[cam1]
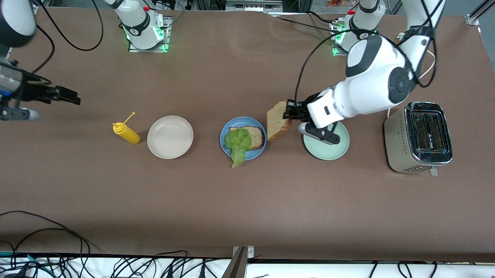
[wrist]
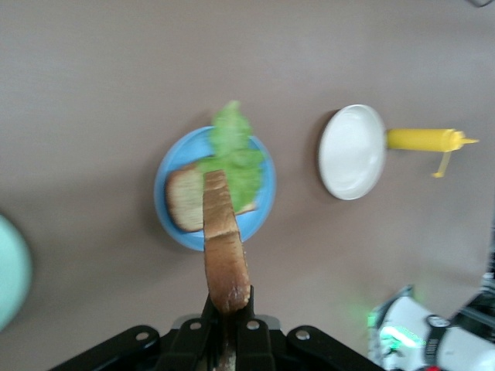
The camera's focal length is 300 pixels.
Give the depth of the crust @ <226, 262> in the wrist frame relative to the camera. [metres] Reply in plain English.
About 0.135m.
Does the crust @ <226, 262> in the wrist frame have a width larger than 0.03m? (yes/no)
no
